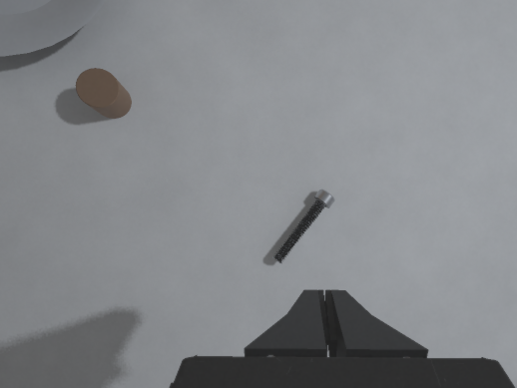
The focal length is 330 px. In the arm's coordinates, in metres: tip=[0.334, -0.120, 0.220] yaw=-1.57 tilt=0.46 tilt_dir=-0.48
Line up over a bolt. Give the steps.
Bolt: at (305, 222)
Going straight down, the gripper lands at: (275, 249)
Error right in the image ≈ 0.023 m
Error up in the image ≈ 0.022 m
Image right, in the arm's axes = (cos(yaw), sin(yaw)) = (cos(-1.57), sin(-1.57)) = (0.001, -1.000)
Image up, in the arm's axes = (-sin(yaw), cos(yaw)) = (1.000, 0.001)
Move = error right × image right + error up × image up = 0.023 × (0.001, -1.000) + 0.022 × (1.000, 0.001) = (0.022, -0.023) m
Goal = tip + move = (0.334, -0.120) + (0.022, -0.023) = (0.356, -0.143) m
Length of the move = √(0.022² + (-0.023)²) = 0.032 m
Lined up before the move (within 0.02 m)? 0.032 ≥ 0.02, so no
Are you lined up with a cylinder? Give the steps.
Cylinder: at (103, 93)
Going straight down, the gripper lands at: (275, 249)
Error right in the image ≈ -0.116 m
Error up in the image ≈ 0.107 m
Image right, in the arm's axes = (cos(yaw), sin(yaw)) = (cos(-1.57), sin(-1.57)) = (0.001, -1.000)
Image up, in the arm's axes = (-sin(yaw), cos(yaw)) = (1.000, 0.001)
Move = error right × image right + error up × image up = -0.116 × (0.001, -1.000) + 0.107 × (1.000, 0.001) = (0.107, 0.116) m
Goal = tip + move = (0.334, -0.120) + (0.107, 0.116) = (0.441, -0.004) m
Length of the move = √(0.107² + 0.116²) = 0.158 m
Lined up (within 0.02 m)? 0.158 ≥ 0.02, so no
